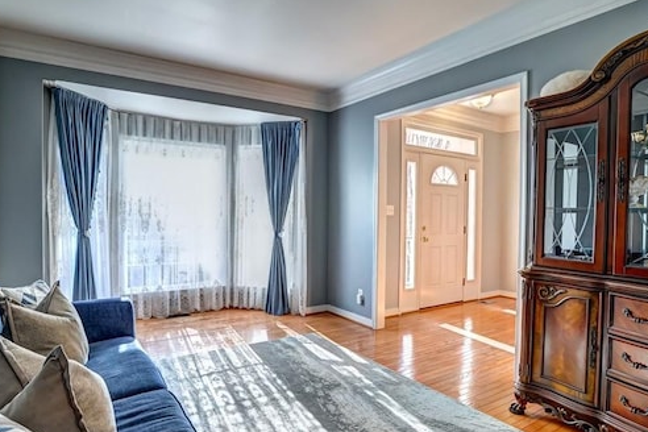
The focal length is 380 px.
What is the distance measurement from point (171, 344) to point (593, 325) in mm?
3330

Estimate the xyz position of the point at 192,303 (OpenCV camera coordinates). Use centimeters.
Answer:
(-167, 111, 478)

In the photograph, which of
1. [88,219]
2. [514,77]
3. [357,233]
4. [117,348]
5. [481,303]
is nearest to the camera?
[117,348]

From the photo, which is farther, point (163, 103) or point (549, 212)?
point (163, 103)

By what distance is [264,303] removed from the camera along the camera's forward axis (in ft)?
16.3

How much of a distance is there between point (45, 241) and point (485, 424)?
12.2 feet

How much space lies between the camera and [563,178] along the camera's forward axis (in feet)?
7.98

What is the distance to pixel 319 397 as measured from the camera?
2.62m

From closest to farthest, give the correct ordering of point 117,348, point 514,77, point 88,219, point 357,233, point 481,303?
point 117,348
point 514,77
point 88,219
point 357,233
point 481,303

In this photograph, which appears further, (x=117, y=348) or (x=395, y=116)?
(x=395, y=116)

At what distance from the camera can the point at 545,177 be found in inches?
97.6

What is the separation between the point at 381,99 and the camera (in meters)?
4.18

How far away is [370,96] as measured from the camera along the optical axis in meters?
4.31

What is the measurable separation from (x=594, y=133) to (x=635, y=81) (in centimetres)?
31

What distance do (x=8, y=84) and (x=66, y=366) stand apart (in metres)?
3.24

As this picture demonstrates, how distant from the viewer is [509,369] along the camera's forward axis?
3.17 meters

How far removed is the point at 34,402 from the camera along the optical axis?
0.93 metres

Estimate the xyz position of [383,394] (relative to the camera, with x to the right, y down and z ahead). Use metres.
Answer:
(0.41, 1.25, 2.67)

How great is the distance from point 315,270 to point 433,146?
237 cm

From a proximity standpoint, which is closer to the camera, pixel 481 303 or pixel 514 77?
pixel 514 77

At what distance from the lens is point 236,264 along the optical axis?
16.5 ft

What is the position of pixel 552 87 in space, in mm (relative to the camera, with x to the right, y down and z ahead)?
(1412, -794, 2444)

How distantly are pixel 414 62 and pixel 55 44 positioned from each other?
10.5ft
